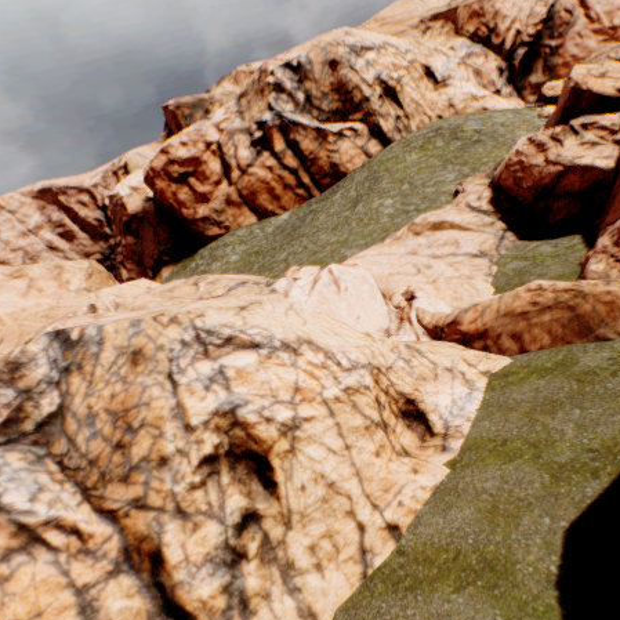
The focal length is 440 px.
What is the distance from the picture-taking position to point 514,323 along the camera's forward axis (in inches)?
504

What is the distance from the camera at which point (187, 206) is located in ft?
168

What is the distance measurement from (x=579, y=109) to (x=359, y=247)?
12946 mm

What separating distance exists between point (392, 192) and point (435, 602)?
1209 inches

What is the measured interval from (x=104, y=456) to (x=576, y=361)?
36.3 ft

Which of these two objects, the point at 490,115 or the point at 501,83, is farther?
the point at 501,83

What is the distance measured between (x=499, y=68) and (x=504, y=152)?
29536 millimetres

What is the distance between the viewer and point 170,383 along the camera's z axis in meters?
8.79

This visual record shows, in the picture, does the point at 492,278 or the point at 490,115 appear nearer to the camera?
the point at 492,278

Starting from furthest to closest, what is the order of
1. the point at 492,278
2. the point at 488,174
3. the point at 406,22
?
the point at 406,22, the point at 488,174, the point at 492,278

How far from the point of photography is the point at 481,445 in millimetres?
9830

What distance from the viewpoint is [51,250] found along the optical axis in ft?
235

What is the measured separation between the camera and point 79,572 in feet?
23.8

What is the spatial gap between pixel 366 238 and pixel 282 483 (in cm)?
2132

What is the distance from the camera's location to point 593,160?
18784 millimetres

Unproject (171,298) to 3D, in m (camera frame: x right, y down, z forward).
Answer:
(-7.58, -0.51, 25.72)

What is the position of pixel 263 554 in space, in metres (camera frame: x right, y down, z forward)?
(-0.85, 4.54, 7.92)

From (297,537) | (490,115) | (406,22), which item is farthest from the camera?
(406,22)

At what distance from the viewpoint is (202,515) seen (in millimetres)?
7614

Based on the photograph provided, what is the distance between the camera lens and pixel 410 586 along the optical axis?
7.52 m

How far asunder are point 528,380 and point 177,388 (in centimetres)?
869

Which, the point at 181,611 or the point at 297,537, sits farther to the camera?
the point at 297,537

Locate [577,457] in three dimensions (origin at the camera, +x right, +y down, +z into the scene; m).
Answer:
(5.34, 2.93, 8.10)
